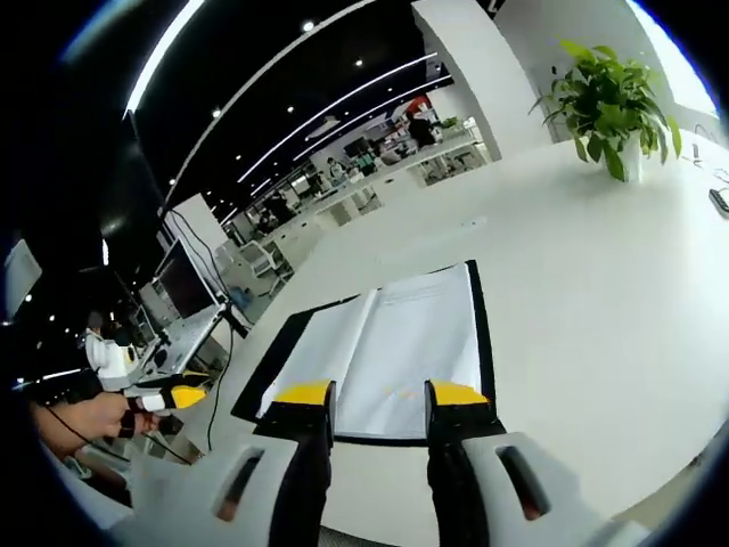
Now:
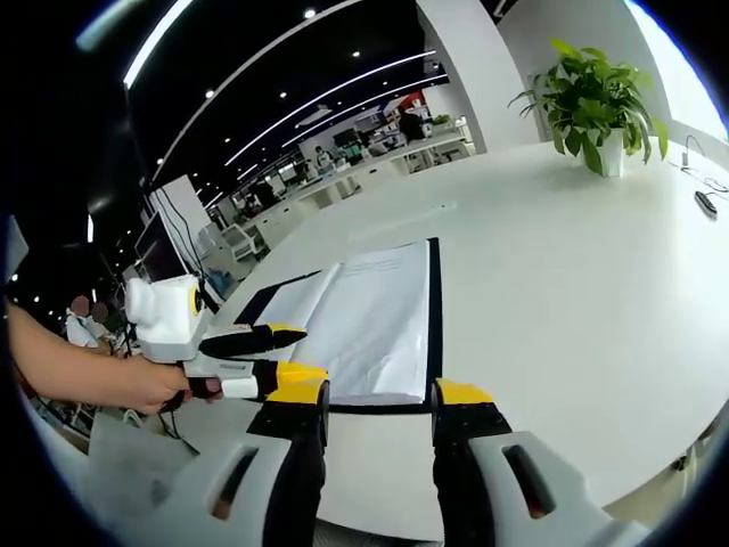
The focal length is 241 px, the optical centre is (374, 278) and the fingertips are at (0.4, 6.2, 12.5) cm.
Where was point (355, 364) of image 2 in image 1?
[411, 401]
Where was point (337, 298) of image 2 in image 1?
[381, 328]
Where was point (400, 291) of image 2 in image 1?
[445, 321]
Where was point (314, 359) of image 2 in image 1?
[367, 396]
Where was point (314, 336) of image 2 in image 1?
[363, 371]
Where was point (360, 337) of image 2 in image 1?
[412, 374]
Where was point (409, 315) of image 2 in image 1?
[459, 349]
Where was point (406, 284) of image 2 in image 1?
[450, 313]
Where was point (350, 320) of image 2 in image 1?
[400, 353]
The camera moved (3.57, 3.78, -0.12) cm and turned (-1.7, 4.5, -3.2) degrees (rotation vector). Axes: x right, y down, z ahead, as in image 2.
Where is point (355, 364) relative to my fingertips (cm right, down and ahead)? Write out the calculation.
In image 1: (411, 401)
Lens distortion: too large to triangulate
Depth: about 24.8 cm
Right of the camera: about -2.0 cm
Down from the camera: about 9.2 cm
Offset = (right, down, depth) - fingertips = (-2.0, 9.2, 24.8) - (0.4, 6.2, 12.5) = (-2.4, 3.0, 12.3) cm
Between the fingers? no
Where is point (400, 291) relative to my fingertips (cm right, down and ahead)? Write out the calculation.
In image 1: (445, 321)
Lens distortion: too large to triangulate
Depth: about 33.0 cm
Right of the camera = (x - centre x) * depth / focal length = (400 - 374) * 33.0 / 241 = 3.6 cm
Down from the camera = (y - centre y) * depth / focal length = (291 - 278) * 33.0 / 241 = 1.8 cm
Offset = (right, down, depth) - fingertips = (3.6, 1.8, 33.0) - (0.4, 6.2, 12.5) = (3.2, -4.4, 20.5) cm
Between the fingers? no
